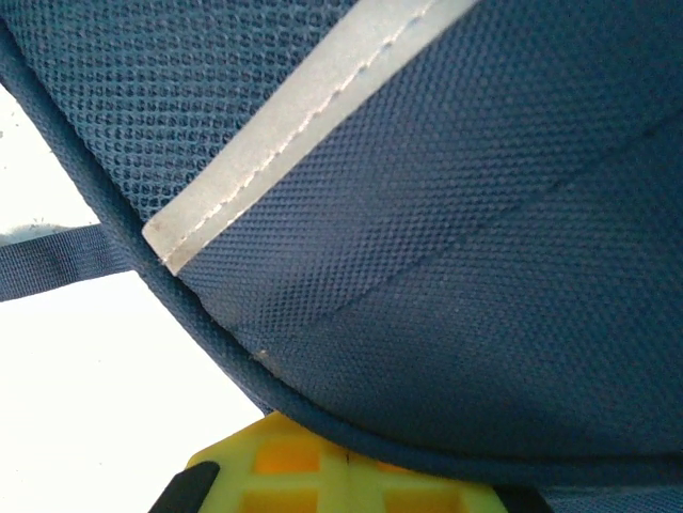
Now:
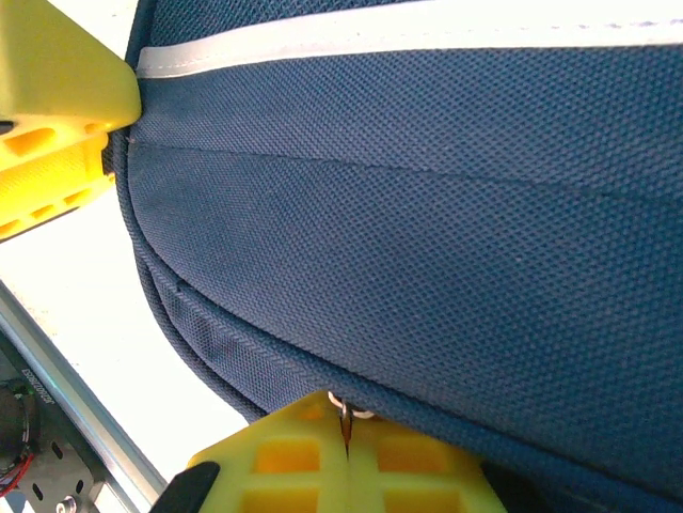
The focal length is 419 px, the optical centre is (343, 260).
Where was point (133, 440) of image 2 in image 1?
out of view
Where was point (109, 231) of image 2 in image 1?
out of view
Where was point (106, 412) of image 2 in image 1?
out of view
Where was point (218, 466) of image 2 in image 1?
on the gripper
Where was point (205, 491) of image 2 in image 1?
on the gripper
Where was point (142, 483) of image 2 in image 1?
out of view
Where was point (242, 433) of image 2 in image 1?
on the gripper
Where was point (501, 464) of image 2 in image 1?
on the gripper
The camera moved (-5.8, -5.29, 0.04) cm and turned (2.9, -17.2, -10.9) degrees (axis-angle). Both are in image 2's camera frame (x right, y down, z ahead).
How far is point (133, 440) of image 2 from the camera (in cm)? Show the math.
Match in image 1: out of view, so can't triangulate
Depth by eye ≈ 28.9 cm
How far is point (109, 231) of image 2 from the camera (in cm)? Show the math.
Match in image 1: out of view, so can't triangulate
Depth by eye ≈ 31.5 cm
